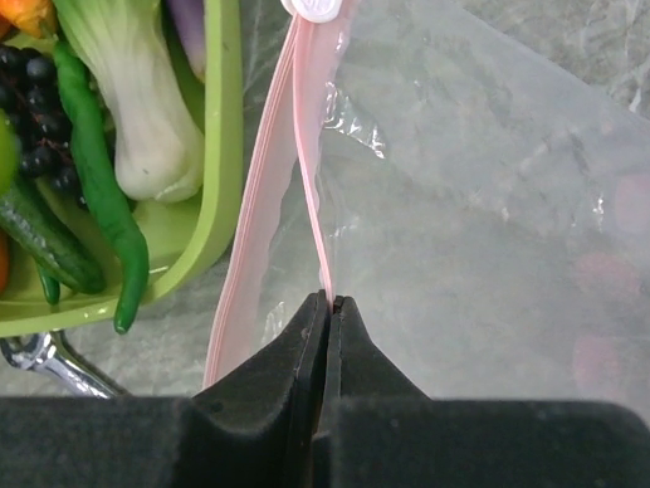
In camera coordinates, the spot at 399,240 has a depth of 32.5cm.
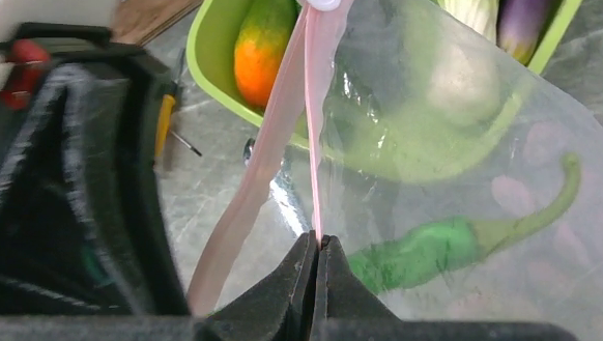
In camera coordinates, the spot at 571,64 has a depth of 35.5cm.
